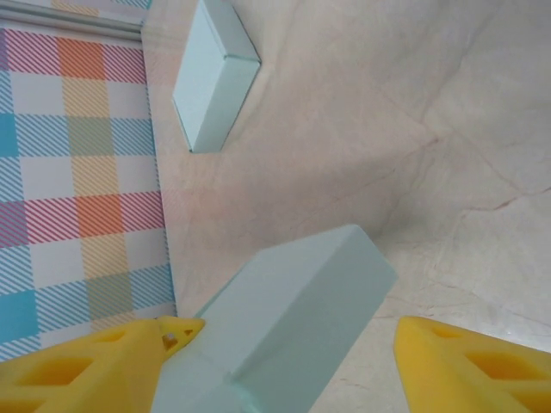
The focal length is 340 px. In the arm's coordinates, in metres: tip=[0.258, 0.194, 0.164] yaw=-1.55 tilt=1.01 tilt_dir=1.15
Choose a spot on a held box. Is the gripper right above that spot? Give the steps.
Held box: pixel (293, 327)
Spot straight below the gripper: (515, 255)
Error right in the picture: about -0.046 m
Error up in the picture: about -0.025 m
Picture right, in the arm's axes = (cos(yaw), sin(yaw)) = (cos(-1.55), sin(-1.55)) = (0.021, -1.000)
Picture up, in the arm's axes = (-sin(yaw), cos(yaw)) = (1.000, 0.021)
Move = error right * picture right + error up * picture up = -0.046 * (0.021, -1.000) + (-0.025) * (1.000, 0.021) = (-0.026, 0.045) m
Target = tip + move = (0.258, 0.194) + (-0.026, 0.045) = (0.232, 0.239) m
Distance to move = sqrt((-0.026)^2 + 0.045^2) = 0.052 m
Lined up (within 0.02 m)? 0.052 >= 0.02, so no
